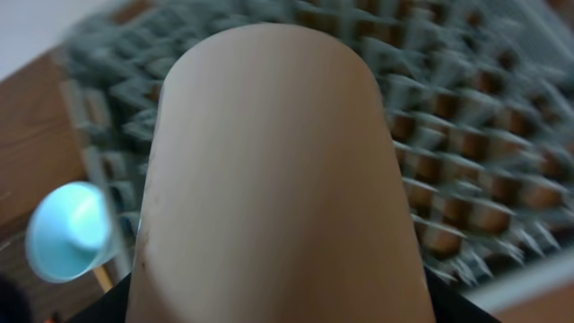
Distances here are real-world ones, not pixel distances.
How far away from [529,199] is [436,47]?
7.57 inches

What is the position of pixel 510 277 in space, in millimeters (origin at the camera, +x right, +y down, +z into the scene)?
(223, 116, 283)

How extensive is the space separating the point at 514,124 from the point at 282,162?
0.348 metres

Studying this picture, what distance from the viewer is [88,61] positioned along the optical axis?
0.393m

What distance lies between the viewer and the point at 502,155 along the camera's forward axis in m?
0.310

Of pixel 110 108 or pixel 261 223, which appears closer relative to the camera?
pixel 261 223

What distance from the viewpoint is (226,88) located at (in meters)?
0.079

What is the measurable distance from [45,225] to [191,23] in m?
0.338

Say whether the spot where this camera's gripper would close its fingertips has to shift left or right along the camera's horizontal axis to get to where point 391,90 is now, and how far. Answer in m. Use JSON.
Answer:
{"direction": "right", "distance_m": 0.125}

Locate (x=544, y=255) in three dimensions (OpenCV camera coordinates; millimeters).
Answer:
(254, 93, 281)

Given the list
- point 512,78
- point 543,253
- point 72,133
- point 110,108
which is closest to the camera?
point 543,253

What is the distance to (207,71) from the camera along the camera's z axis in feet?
0.276

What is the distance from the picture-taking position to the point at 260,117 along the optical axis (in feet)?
0.241

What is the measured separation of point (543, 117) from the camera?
30.2cm

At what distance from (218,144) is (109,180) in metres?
0.313

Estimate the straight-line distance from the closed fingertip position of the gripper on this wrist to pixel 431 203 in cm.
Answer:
27.9

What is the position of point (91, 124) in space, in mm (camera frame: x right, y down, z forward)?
(-229, -42, 343)

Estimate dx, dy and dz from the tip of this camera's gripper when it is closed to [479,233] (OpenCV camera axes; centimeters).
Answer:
(20.7, 4.3, 21.1)

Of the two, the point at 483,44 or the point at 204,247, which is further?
the point at 483,44

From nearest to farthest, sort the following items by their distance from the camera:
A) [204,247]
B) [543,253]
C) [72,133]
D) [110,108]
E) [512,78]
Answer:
[204,247], [543,253], [512,78], [110,108], [72,133]

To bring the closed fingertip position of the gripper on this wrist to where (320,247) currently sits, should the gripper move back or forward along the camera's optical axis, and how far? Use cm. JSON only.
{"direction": "back", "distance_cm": 3.3}

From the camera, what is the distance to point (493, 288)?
65 millimetres

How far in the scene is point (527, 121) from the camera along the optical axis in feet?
1.006

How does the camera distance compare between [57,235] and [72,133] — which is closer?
[57,235]

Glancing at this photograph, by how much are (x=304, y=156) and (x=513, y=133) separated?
34.1 cm

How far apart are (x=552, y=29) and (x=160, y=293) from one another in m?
0.378

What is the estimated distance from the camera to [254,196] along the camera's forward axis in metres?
0.065
